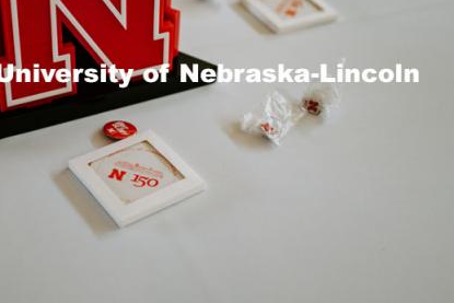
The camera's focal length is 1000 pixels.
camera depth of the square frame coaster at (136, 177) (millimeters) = 899
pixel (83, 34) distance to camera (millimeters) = 950
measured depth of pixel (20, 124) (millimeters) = 943
